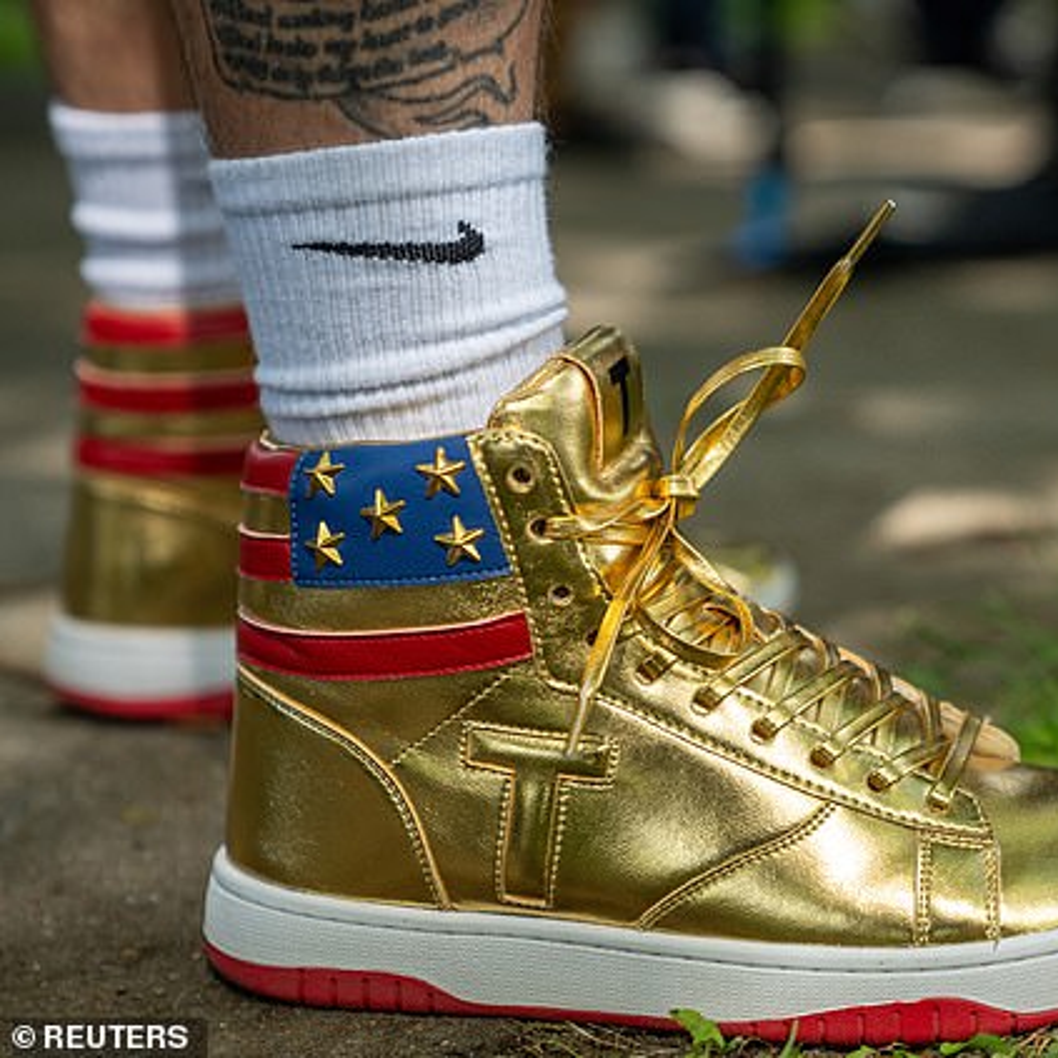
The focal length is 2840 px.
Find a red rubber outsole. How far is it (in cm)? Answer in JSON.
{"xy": [148, 706], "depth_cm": 109.5}
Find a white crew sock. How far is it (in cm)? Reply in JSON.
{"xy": [393, 281], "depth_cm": 85.3}
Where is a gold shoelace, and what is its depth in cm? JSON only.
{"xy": [741, 624], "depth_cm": 88.0}
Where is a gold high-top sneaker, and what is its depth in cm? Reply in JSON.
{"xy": [641, 759], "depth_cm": 86.3}
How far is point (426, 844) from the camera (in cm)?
86.9
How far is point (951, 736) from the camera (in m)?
0.892
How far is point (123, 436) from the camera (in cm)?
107.9
